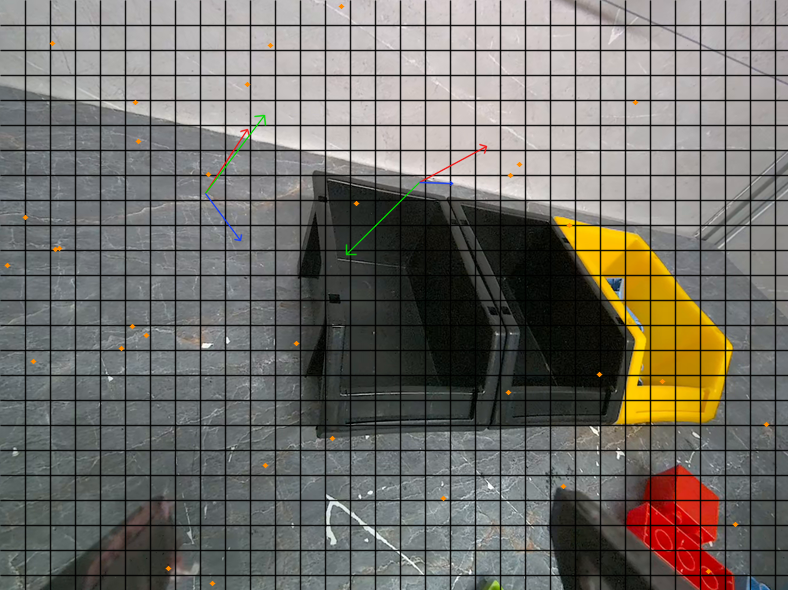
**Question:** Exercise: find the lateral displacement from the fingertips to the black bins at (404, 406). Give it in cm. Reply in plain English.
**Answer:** Looks like 2.6cm to the right.

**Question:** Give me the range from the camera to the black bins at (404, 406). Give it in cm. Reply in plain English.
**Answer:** 24.7cm or so.

